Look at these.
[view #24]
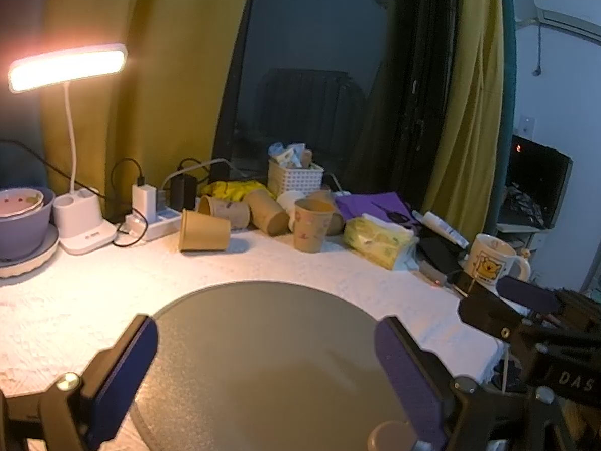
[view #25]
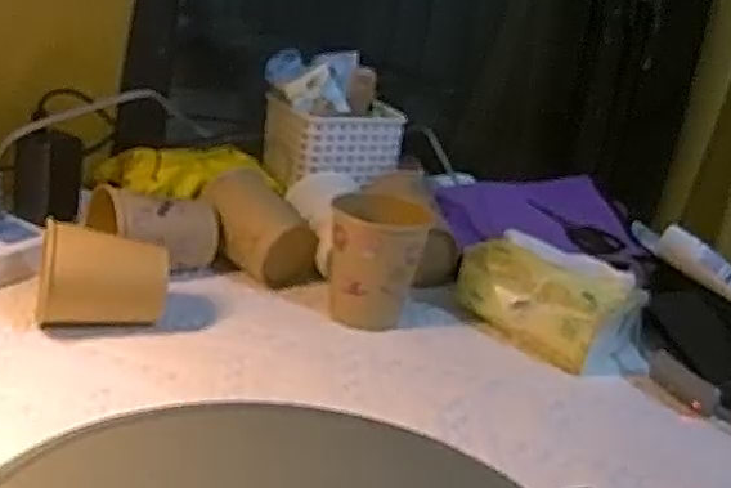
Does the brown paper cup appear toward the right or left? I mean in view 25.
left
